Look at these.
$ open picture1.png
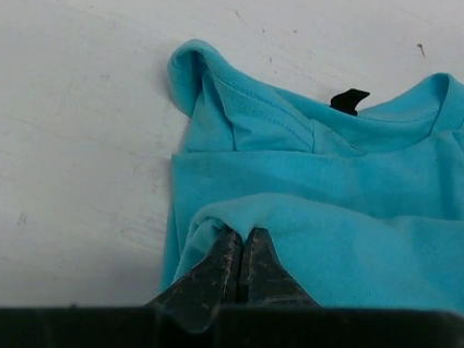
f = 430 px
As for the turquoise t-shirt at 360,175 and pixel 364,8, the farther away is pixel 364,8.
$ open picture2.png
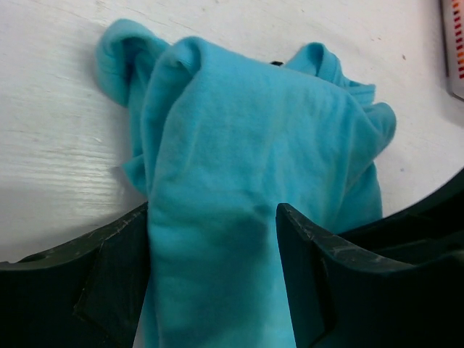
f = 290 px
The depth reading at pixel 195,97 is 107 mm.
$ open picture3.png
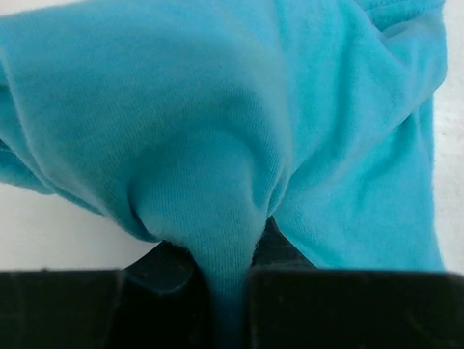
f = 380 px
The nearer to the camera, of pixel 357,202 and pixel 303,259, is pixel 303,259.
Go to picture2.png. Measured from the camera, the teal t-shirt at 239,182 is 137 mm away.
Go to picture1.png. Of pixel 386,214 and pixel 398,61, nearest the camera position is pixel 386,214.
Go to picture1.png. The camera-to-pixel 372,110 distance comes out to 259 mm.
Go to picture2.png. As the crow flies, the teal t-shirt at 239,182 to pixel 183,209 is 31 mm.
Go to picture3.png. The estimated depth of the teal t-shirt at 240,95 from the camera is 98 mm.
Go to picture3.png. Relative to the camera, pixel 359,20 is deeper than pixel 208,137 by 49 mm.
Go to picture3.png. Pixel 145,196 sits 92 mm from the camera.
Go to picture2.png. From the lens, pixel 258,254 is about 148 mm away.
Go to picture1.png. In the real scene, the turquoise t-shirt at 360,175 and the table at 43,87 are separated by 176 mm, point to point.
